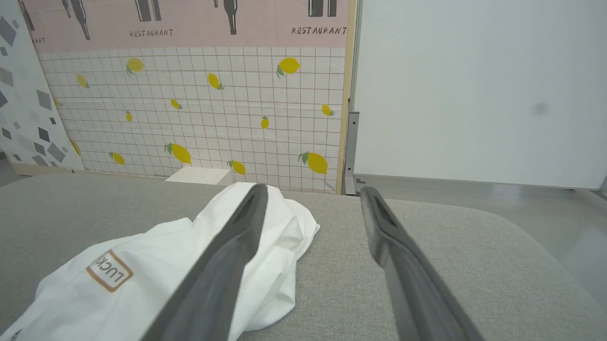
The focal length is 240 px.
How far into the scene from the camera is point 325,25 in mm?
751

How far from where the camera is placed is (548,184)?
3.418ft

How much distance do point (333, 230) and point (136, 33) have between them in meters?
0.999

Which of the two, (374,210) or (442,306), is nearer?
(442,306)

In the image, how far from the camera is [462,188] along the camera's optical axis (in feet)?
3.669

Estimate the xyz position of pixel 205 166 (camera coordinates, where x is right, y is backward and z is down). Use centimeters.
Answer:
(-42.9, -105.9, -2.0)

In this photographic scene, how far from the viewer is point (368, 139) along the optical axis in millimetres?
1083

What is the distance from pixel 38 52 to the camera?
93.4 centimetres

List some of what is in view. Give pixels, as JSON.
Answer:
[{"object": "shirt", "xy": [154, 278]}]

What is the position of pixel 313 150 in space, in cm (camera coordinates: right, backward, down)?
(4.0, -94.5, -7.9)

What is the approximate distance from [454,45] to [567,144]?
656 mm

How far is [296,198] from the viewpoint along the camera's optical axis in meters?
0.448

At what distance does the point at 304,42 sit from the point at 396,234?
82.7cm

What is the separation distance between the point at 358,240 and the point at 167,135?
3.196 ft

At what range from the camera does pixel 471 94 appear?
0.935m

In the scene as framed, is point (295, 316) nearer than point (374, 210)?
No

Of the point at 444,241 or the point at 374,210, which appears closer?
the point at 374,210

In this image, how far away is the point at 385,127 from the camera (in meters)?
1.046
